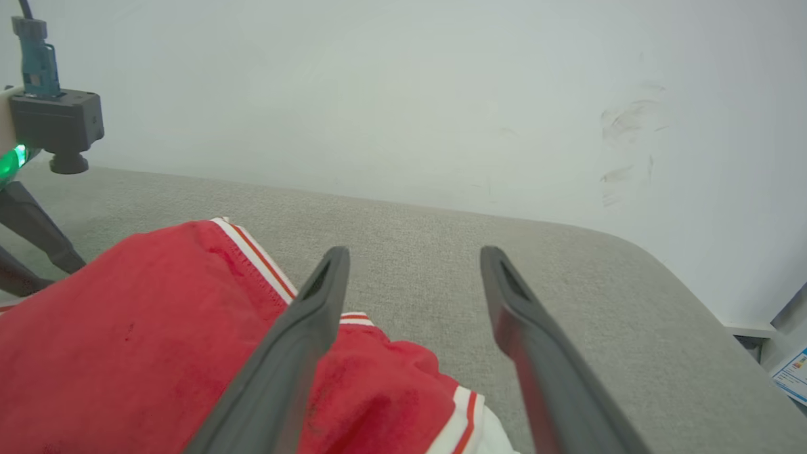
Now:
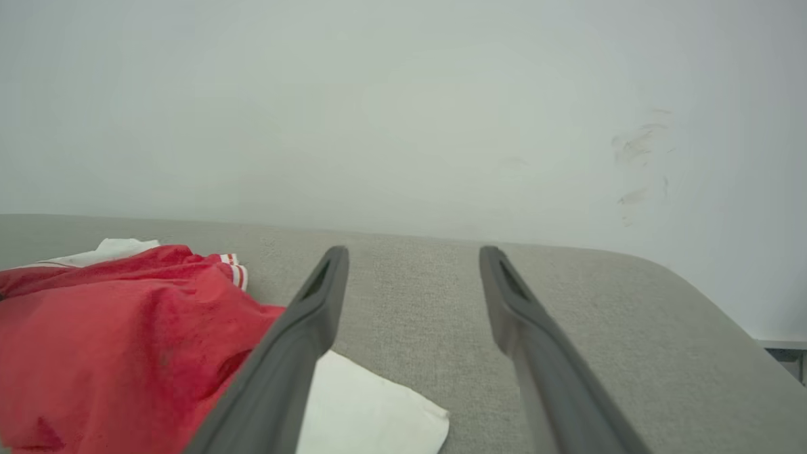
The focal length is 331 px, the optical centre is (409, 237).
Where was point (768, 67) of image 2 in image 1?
[768, 47]
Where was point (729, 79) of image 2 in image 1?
[727, 56]
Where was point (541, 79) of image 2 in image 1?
[533, 39]
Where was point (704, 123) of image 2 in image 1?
[696, 102]
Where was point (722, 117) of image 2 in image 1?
[715, 97]
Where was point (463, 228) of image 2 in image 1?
[441, 196]
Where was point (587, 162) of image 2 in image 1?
[573, 134]
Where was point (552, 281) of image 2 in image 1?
[524, 254]
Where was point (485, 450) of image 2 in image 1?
hidden
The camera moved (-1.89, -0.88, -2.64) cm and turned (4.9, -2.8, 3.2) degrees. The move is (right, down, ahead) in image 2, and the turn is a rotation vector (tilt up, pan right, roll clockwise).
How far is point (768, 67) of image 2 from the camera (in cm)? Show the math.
Same point in image 1: (768, 47)
Lens distortion: too large to triangulate
Estimated depth: about 47.7 cm
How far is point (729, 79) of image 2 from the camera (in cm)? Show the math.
Same point in image 1: (727, 56)
Lens distortion: too large to triangulate
Estimated depth: about 49.0 cm
